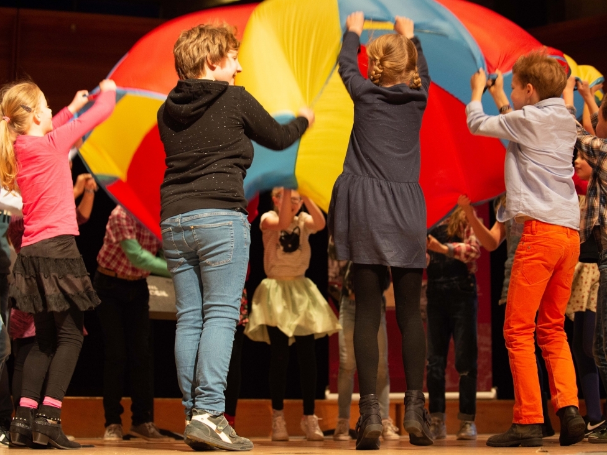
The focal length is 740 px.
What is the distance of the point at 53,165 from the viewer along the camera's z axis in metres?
2.68

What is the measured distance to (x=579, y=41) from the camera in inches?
197

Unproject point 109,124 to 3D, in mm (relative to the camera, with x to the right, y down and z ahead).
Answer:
(-861, -459, 3299)

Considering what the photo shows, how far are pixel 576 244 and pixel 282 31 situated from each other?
1503 millimetres

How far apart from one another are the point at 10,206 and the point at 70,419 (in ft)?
5.96

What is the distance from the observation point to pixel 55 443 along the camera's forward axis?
2.49m

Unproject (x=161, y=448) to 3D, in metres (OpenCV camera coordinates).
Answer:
(-0.49, 0.76, 2.57)

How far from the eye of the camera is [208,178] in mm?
2372

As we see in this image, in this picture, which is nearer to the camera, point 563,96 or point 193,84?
point 193,84

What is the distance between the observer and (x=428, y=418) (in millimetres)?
2462

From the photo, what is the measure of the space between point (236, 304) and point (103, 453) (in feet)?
1.95

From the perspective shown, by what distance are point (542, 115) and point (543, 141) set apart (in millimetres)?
89

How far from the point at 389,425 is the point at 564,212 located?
5.74 feet

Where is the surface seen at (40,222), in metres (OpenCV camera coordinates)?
(-0.93, -0.02, 2.64)

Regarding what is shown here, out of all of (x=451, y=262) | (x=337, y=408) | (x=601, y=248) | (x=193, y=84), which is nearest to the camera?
(x=193, y=84)

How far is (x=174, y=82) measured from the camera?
3.22m

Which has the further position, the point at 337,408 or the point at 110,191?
the point at 337,408

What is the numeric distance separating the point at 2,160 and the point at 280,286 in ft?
5.95

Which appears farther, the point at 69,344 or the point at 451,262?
the point at 451,262

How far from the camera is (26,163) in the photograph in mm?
2676

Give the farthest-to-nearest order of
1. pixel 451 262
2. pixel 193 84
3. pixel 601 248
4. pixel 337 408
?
pixel 337 408 > pixel 451 262 > pixel 601 248 > pixel 193 84

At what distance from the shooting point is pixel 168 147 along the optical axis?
8.06ft

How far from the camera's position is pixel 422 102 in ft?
8.47
